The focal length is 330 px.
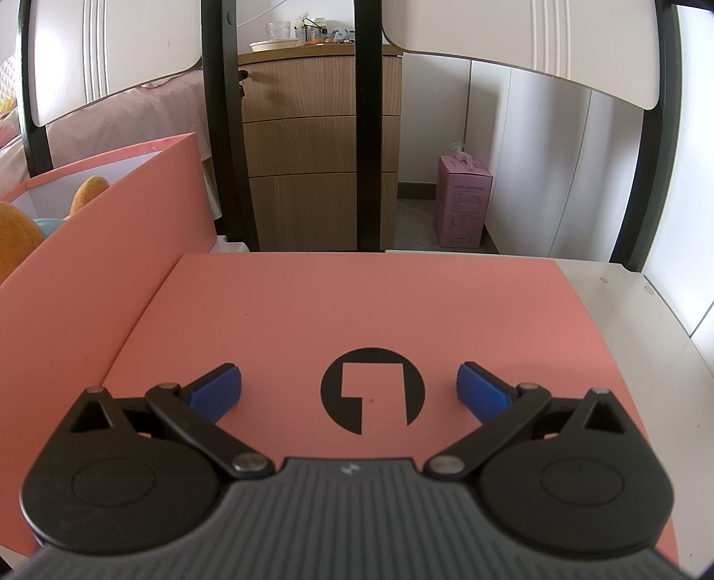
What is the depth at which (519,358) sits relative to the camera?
0.163 meters

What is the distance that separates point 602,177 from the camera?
371mm

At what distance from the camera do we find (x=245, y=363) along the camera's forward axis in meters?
0.164

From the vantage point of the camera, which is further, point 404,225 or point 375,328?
point 404,225

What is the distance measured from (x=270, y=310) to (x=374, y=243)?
0.454 ft

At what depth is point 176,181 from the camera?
0.769 feet

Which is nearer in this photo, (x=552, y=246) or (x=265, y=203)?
(x=552, y=246)

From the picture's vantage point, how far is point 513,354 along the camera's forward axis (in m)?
0.165

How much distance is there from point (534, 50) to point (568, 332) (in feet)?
0.758

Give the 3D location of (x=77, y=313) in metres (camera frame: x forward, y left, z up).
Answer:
(0.134, 0.144, -0.013)

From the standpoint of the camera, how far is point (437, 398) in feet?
0.484

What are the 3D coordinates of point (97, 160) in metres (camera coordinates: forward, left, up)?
(0.269, 0.277, 0.143)

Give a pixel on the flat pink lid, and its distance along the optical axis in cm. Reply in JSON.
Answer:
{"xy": [357, 304], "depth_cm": 20.0}

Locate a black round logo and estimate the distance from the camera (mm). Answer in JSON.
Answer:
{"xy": [373, 391], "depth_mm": 152}

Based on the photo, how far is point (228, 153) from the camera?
28.0 centimetres

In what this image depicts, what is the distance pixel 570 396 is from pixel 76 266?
0.884 ft

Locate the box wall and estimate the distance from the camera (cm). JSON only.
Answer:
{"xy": [112, 250], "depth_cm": 16.3}

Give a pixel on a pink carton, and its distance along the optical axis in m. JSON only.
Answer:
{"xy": [462, 205], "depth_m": 0.920}

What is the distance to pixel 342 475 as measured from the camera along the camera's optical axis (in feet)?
0.167

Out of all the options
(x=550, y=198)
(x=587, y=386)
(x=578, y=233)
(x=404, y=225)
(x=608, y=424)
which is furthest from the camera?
(x=404, y=225)

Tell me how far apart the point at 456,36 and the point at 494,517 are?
0.294 m
